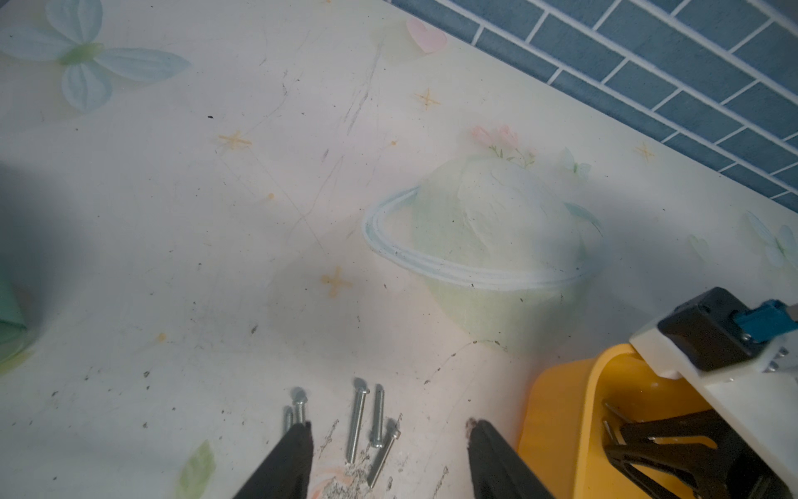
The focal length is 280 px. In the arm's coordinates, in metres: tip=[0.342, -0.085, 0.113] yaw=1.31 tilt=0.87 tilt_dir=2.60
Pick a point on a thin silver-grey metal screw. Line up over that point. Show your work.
Thin silver-grey metal screw: at (361, 389)
Going straight down, the gripper lands at: (343, 402)
Error right in the picture ≈ 0.012 m
Error up in the picture ≈ 0.007 m
Picture right, in the arm's axes = (cos(yaw), sin(yaw)) = (cos(1.31), sin(1.31)) = (0.258, 0.966)
Picture up, in the arm's axes = (-sin(yaw), cos(yaw)) = (-0.966, 0.258)
Move = error right * picture right + error up * picture up = 0.012 * (0.258, 0.966) + 0.007 * (-0.966, 0.258) = (-0.004, 0.013) m
Goal = tip + move = (0.342, -0.085) + (-0.004, 0.013) = (0.338, -0.072) m
Length of the move = sqrt((-0.004)^2 + 0.013^2) = 0.014 m
Lined up already (within 0.02 m)? 0.014 < 0.02, so yes
